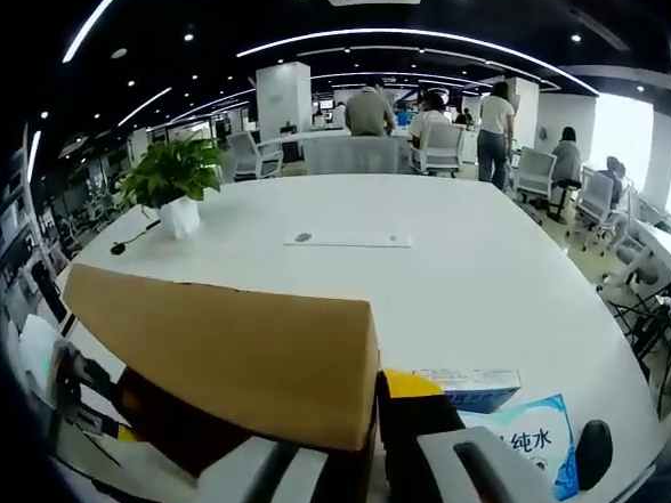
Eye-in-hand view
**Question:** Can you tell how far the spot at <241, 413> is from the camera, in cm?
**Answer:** 6.4 cm

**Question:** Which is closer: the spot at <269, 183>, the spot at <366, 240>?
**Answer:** the spot at <366, 240>

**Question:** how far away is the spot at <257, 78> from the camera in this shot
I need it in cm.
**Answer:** 412.2 cm

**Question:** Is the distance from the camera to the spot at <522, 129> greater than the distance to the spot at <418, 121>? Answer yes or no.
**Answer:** yes

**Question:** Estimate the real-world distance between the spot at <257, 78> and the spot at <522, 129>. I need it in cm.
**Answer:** 600.3 cm

